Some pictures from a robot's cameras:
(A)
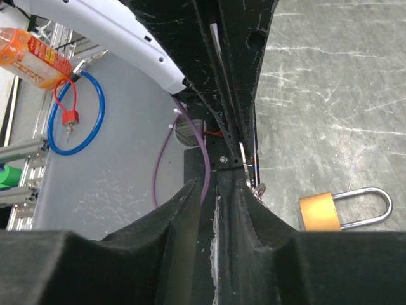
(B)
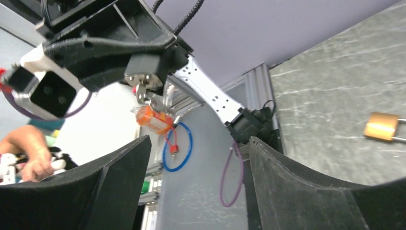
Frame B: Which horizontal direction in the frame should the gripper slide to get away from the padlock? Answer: left
